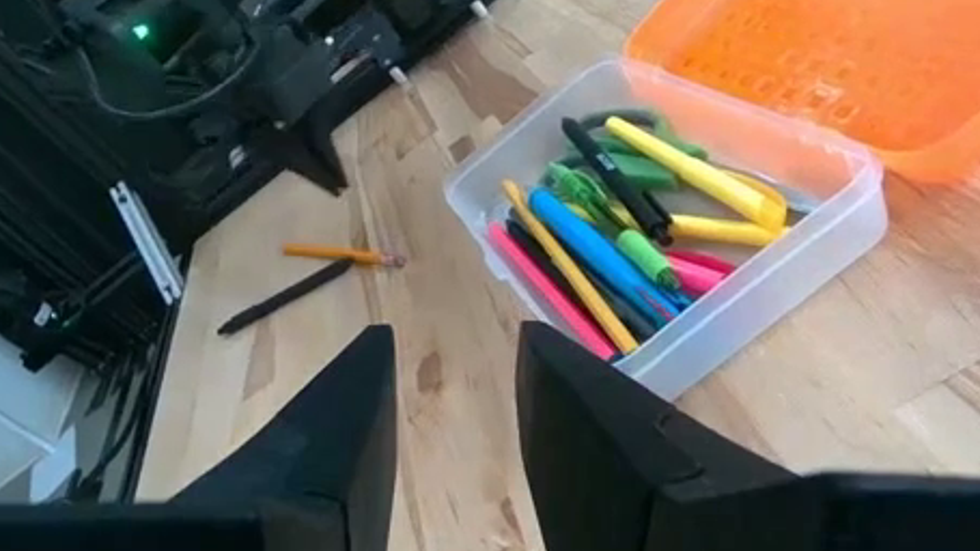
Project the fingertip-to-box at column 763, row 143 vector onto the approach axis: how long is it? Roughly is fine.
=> The box at column 763, row 143: 20 centimetres.
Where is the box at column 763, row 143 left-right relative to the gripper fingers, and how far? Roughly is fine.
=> Around 15 centimetres to the right.
